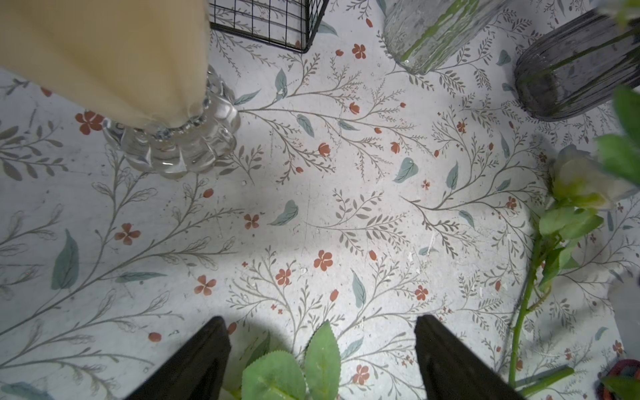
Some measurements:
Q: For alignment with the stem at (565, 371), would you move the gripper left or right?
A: right
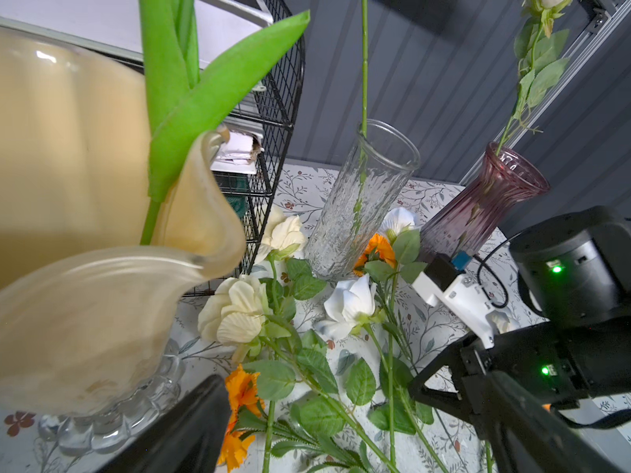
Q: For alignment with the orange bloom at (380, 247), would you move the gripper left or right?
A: right
